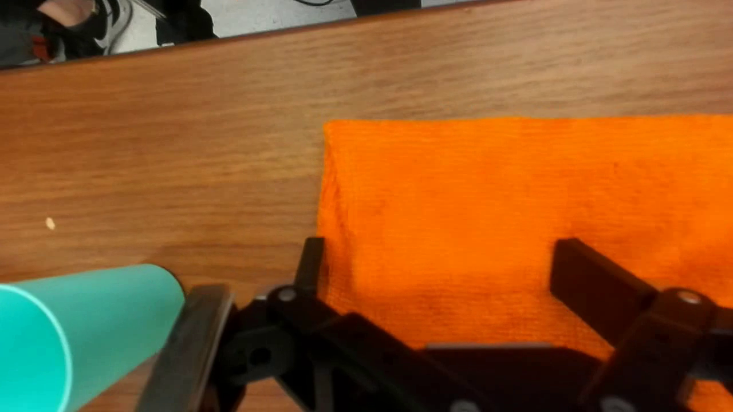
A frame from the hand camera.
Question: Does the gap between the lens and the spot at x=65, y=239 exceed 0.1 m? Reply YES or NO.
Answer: YES

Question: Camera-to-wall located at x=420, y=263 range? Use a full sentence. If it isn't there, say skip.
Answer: skip

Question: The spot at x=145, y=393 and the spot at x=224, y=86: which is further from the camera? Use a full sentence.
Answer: Of the pair the spot at x=145, y=393 and the spot at x=224, y=86, the one farther out is the spot at x=224, y=86.

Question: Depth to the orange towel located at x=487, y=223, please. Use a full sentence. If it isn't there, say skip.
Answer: Looking through the camera, the orange towel located at x=487, y=223 is about 0.168 m away.

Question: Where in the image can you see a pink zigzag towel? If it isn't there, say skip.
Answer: skip

